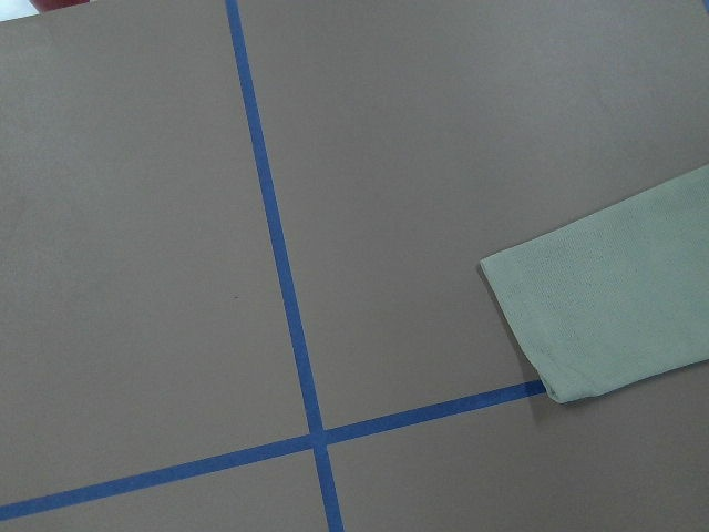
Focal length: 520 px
In camera coordinates, the spot at pixel (x=406, y=450) has a depth of 14.3 in.
Of the spot at pixel (x=204, y=470) and the spot at pixel (x=182, y=68), the camera is farther from the spot at pixel (x=182, y=68).
The camera sees the spot at pixel (x=111, y=307) at a depth of 15.3 in.
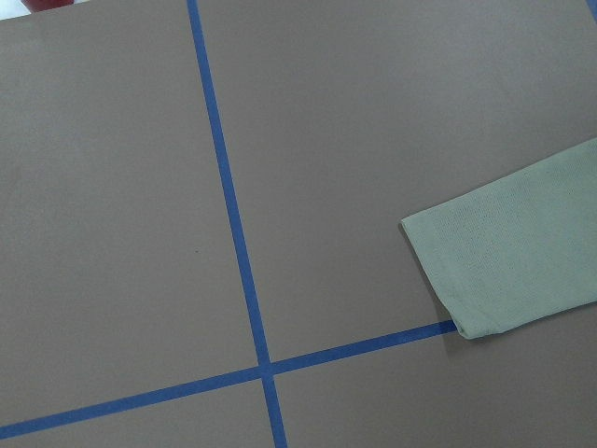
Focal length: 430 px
In camera coordinates, the spot at pixel (x=143, y=68) has a depth of 17.0 in.
Of the spot at pixel (x=594, y=79) and the spot at pixel (x=293, y=383), the camera is farther from the spot at pixel (x=594, y=79).
The camera sees the spot at pixel (x=324, y=237) at a depth of 15.4 in.
